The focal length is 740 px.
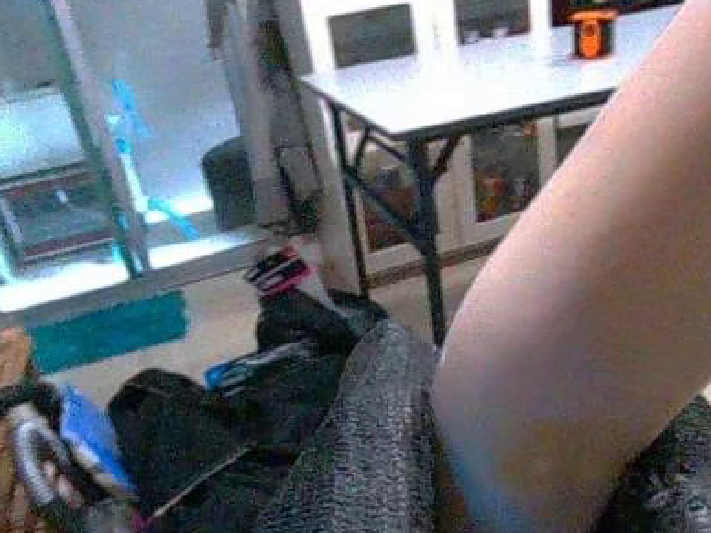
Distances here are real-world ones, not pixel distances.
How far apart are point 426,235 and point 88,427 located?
0.572 m

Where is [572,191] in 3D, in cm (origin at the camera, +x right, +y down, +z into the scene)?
(1.8, -0.6, 5.9)

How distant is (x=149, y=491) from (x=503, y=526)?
1048 mm

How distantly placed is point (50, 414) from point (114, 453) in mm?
102

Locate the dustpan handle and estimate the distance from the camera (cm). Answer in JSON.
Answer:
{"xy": [673, 184], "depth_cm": 5.4}

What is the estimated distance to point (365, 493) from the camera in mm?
60

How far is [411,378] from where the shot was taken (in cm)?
7.3

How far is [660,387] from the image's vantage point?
5.8 cm

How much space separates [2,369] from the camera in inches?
45.70

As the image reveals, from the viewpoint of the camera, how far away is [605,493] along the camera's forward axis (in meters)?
0.065

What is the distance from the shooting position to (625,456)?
63mm

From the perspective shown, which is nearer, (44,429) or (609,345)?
(609,345)

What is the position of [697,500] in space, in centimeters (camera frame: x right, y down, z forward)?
(2.8, 1.9, 5.7)

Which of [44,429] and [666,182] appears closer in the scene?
[666,182]

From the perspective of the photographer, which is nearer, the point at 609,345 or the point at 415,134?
the point at 609,345

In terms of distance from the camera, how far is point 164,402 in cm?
110.5

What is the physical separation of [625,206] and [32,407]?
1.108 m

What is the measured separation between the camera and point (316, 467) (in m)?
0.063
